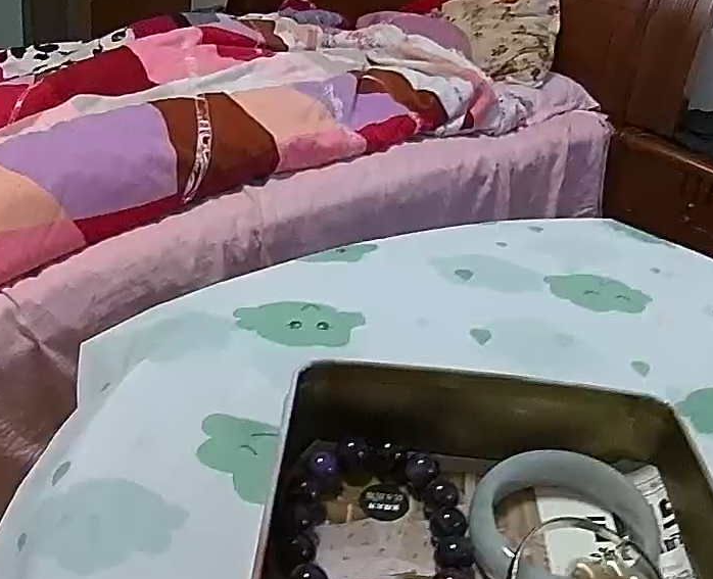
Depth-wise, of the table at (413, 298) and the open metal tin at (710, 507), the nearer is the open metal tin.
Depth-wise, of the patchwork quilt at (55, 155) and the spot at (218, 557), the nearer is the spot at (218, 557).
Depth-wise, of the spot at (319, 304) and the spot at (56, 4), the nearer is the spot at (319, 304).
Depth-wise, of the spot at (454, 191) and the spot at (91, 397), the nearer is the spot at (91, 397).
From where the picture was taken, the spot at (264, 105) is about 104 cm away.
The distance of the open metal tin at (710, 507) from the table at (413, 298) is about 21 cm.
